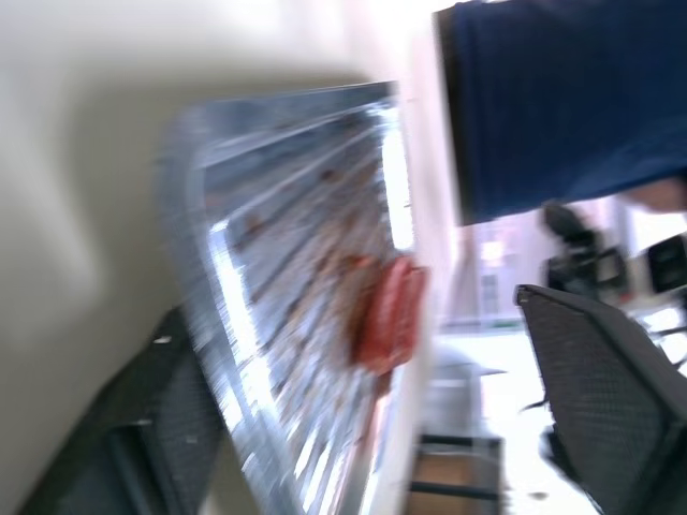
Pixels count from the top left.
1. Who's closer to the camera, pixel column 360, row 390 or pixel column 29, row 244? Return JSON.
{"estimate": "pixel column 29, row 244"}
2. whether pixel column 304, row 365 is farther from the viewer than pixel column 116, row 451
Return JSON.
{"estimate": true}
3. What's the length of the vector from pixel column 53, row 150 to pixel column 360, row 390? Answer in centimeters. Return JSON.
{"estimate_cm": 15.3}
4. distance camera pixel column 160, row 378
Answer in centimeters. Return JSON.
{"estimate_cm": 6.3}
5. What is the distance between the camera and pixel column 638, row 365? Answer in centimeters. Return JSON.
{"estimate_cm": 6.2}
6. How far off is pixel column 53, row 150 from whoever took this picture? Answer in centimeters. Return JSON.
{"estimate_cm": 6.8}
7. Length of the straight line joining pixel column 160, row 378 and pixel column 116, row 451? Answer in centimeters. Return JSON.
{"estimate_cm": 1.1}
8. Let me check the distance from pixel column 638, row 365 to pixel column 29, row 244. Answer in centimeters. Return JSON.
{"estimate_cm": 9.4}
